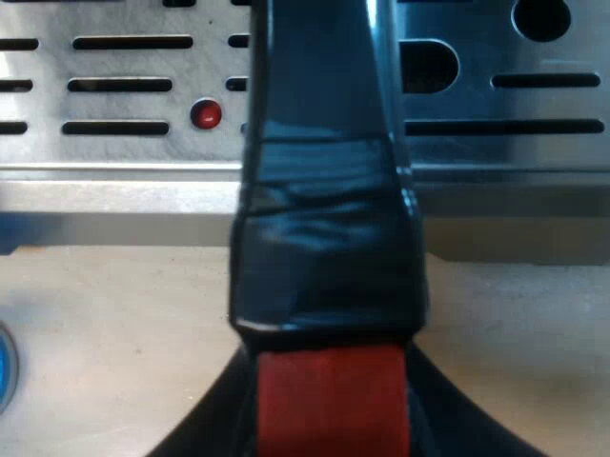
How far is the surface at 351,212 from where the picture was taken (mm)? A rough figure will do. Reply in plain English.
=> Measured from the camera, the surface at 351,212 is 90 mm away.
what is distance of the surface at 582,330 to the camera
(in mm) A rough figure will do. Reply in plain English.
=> Measured from the camera, the surface at 582,330 is 228 mm away.
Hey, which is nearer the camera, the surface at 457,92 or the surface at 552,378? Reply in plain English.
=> For the surface at 457,92 versus the surface at 552,378, closer to the camera is the surface at 457,92.
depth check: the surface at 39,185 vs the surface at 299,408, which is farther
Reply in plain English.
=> Ranking the surface at 39,185 and the surface at 299,408 by depth, the farther comes out as the surface at 39,185.
